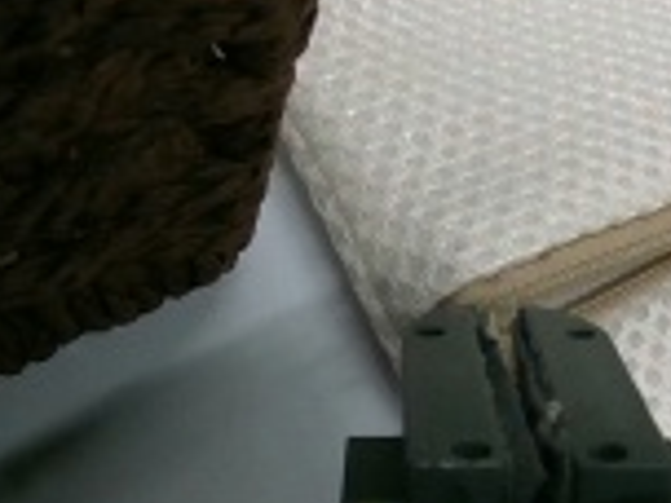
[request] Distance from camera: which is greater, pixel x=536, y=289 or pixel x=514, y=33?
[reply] pixel x=514, y=33
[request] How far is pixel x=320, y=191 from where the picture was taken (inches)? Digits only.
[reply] 5.0
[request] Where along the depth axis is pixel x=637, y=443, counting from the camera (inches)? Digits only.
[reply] 3.1
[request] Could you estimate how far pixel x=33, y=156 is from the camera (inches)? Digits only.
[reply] 3.3
